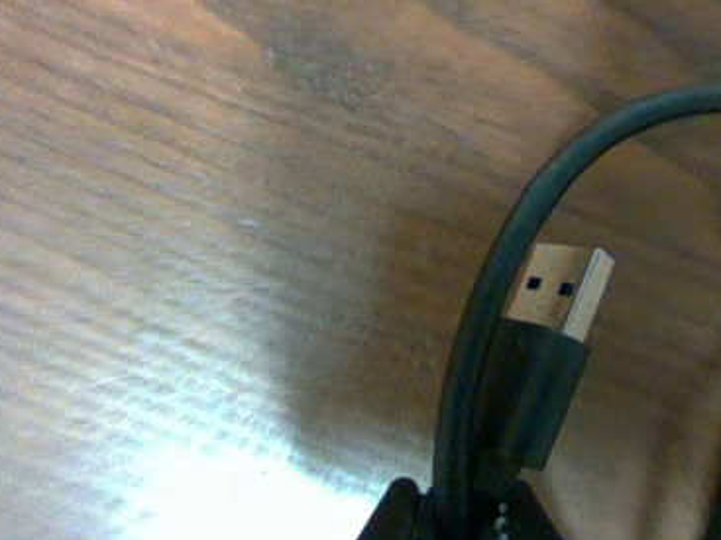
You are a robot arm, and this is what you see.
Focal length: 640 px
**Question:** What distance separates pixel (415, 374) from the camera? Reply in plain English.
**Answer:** Along the camera's viewing axis, pixel (415, 374) is 11.1 centimetres out.

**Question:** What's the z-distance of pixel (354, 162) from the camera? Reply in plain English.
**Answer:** The picture puts pixel (354, 162) at a depth of 10.8 centimetres.

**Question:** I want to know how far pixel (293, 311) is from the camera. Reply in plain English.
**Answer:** Measured from the camera, pixel (293, 311) is 11.2 centimetres away.

